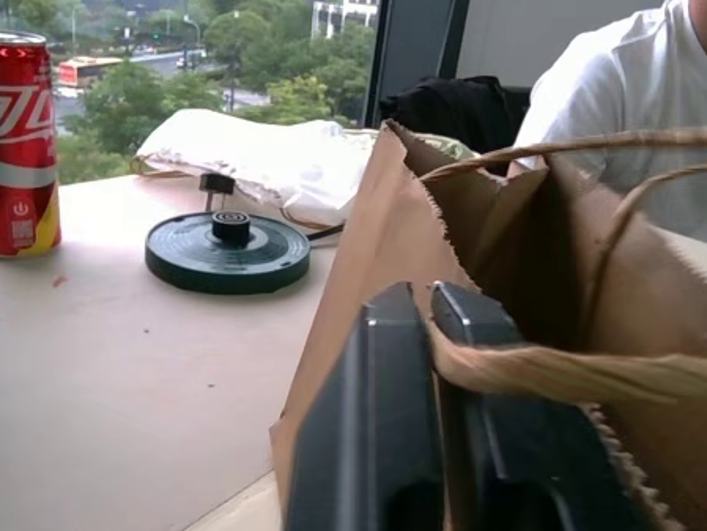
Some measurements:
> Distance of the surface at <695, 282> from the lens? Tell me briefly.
The camera is 0.183 metres from the surface at <695, 282>.
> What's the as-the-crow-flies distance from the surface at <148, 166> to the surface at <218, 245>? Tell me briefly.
0.196 metres or so.
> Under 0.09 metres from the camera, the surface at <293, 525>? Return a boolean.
True
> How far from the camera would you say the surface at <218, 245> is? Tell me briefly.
Roughly 0.462 metres from the viewpoint.
